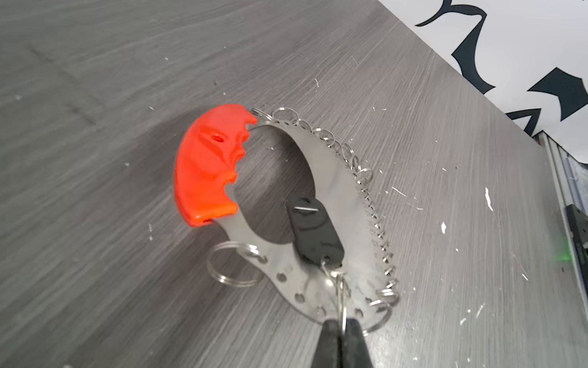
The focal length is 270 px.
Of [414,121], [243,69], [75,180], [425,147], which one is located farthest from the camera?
[414,121]

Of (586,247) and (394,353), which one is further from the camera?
(586,247)

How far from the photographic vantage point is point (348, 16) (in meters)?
0.402

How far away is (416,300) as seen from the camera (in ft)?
0.651

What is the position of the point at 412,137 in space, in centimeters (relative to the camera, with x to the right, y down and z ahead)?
(14.4, -5.2, 30.7)

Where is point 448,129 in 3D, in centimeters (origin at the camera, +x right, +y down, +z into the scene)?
(21.8, -7.2, 35.2)

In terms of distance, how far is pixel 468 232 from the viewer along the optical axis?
26.0 centimetres

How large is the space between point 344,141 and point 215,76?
0.405ft

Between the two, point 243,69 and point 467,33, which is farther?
point 467,33

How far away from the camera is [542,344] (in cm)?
22.1

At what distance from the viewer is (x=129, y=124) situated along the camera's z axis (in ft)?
0.623

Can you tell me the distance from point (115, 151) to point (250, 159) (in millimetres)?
78

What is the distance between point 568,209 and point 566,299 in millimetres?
187

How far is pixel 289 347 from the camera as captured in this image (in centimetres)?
15.5

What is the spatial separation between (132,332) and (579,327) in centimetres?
41.0

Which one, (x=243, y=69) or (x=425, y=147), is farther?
(x=425, y=147)

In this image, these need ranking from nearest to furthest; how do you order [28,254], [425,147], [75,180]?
1. [28,254]
2. [75,180]
3. [425,147]

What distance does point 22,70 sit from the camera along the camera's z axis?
0.184m

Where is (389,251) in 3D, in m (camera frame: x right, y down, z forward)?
(0.078, 0.051, 0.211)

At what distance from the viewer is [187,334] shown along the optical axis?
0.474 ft

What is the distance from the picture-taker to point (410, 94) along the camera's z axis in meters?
0.359

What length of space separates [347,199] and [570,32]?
1.838ft

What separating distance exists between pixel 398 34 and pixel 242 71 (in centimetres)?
33.9
